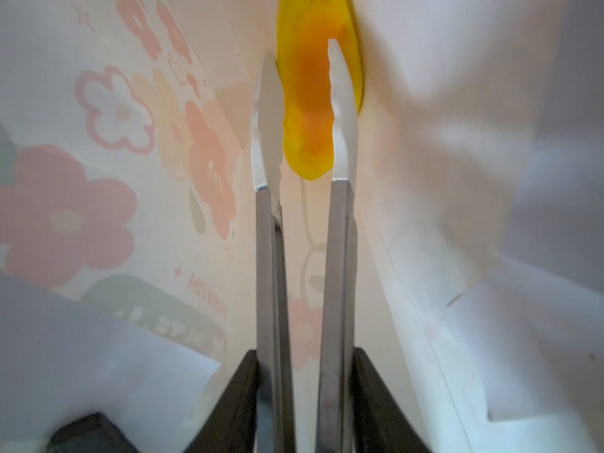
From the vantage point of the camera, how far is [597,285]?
0.068 m

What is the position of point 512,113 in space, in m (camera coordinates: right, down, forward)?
(0.062, -0.031, 0.075)

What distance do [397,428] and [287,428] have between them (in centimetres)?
3.7

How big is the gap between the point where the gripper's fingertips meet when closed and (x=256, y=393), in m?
0.020

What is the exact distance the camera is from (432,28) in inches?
3.53

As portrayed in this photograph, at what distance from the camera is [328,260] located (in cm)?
9.2

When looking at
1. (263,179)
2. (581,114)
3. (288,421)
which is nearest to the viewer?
(581,114)

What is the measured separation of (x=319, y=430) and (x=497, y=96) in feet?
0.351

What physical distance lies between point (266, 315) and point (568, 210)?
0.093 meters

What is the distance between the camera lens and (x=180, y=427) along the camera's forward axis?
0.135 meters

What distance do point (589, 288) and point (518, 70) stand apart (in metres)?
0.060

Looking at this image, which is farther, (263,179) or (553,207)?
(263,179)

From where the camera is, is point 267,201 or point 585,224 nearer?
point 585,224

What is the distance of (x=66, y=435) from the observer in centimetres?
9.9

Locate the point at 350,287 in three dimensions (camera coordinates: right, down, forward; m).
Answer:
(0.017, 0.020, 0.090)

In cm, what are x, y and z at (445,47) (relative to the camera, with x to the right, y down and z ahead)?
(5.0, -5.8, 8.7)

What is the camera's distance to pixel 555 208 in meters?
0.073

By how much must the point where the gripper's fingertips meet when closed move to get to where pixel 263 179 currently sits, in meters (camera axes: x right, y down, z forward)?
(-0.014, -0.067, 0.010)

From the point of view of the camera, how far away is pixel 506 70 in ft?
0.237

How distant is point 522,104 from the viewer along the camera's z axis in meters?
0.072

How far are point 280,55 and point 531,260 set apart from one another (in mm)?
148

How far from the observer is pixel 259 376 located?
8.3cm

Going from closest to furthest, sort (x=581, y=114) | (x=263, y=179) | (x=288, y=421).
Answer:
(x=581, y=114), (x=288, y=421), (x=263, y=179)

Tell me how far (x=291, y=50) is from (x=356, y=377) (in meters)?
0.150
